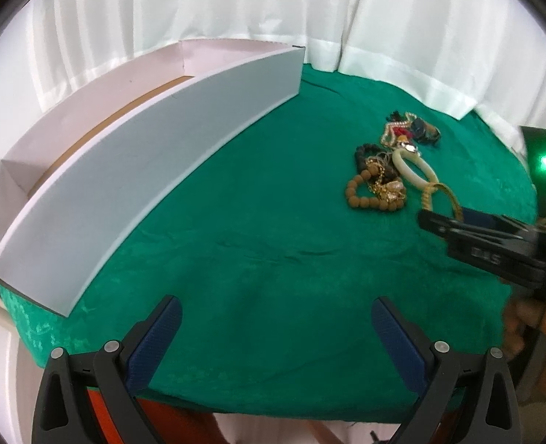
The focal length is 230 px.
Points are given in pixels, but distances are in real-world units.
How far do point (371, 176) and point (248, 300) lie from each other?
0.174 metres

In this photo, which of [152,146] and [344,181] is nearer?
[152,146]

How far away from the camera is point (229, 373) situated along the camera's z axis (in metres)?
0.117

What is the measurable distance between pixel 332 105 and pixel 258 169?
22.3cm

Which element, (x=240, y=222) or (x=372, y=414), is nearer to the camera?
(x=372, y=414)

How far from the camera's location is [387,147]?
0.282 m

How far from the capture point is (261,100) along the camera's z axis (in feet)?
0.867

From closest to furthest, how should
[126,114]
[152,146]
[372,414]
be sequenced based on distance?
1. [372,414]
2. [126,114]
3. [152,146]

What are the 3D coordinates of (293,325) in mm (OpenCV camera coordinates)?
(14, 68, 138)

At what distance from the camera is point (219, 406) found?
0.345 ft

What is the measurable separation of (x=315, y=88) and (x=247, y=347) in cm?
45.0

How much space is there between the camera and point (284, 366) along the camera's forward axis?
0.123 meters

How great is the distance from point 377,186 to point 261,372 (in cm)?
19.9

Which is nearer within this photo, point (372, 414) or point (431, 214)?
point (372, 414)

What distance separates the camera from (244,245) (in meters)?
0.171

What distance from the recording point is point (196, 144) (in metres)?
0.207

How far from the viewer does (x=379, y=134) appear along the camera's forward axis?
0.993 feet

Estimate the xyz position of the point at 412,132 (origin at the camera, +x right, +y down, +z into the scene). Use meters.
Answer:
(0.238, -0.156, 0.316)

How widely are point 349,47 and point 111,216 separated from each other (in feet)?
1.992

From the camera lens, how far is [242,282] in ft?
0.504

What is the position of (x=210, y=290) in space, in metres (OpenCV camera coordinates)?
(-0.043, 0.047, 0.148)

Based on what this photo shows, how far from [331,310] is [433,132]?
0.372 m

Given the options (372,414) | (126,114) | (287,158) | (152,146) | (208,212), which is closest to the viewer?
(372,414)
